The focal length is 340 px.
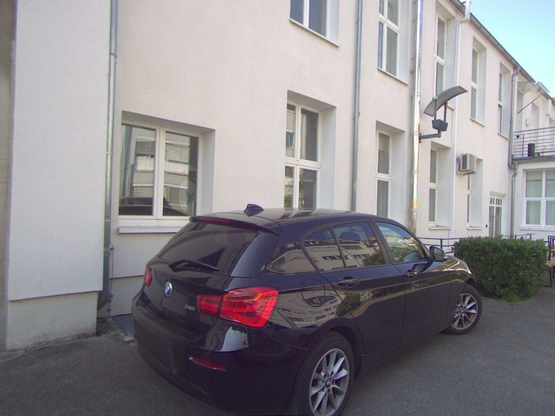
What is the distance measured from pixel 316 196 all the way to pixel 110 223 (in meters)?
4.23

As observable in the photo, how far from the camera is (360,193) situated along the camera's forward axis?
767 centimetres

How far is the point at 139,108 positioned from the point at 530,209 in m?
16.2

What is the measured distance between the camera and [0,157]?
3127 mm

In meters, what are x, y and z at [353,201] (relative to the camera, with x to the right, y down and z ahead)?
(1.67, -0.13, 7.49)

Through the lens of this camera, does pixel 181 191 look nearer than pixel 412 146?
Yes

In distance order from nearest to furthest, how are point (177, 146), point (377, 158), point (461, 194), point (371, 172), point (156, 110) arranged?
1. point (156, 110)
2. point (177, 146)
3. point (371, 172)
4. point (377, 158)
5. point (461, 194)

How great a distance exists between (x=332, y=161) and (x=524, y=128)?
16.7 meters

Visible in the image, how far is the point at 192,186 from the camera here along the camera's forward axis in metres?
5.41

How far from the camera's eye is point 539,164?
13.8m

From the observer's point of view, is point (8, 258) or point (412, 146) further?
point (412, 146)

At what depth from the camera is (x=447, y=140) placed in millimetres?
10562

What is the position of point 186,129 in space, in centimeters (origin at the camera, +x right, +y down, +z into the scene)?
(-142, -117, 530)

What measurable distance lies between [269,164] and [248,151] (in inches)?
19.0

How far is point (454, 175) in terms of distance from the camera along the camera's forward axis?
11046 millimetres

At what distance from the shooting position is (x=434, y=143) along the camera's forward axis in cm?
1053

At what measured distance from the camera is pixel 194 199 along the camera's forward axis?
5430 mm

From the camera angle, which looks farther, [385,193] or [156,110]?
[385,193]

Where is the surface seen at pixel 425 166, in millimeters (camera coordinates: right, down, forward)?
(4174, -1113, 9646)

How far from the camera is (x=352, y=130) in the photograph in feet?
23.6

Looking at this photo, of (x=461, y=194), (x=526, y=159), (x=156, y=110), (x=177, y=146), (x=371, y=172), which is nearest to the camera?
(x=156, y=110)

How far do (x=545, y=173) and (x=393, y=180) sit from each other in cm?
955

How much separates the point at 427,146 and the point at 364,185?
3999mm
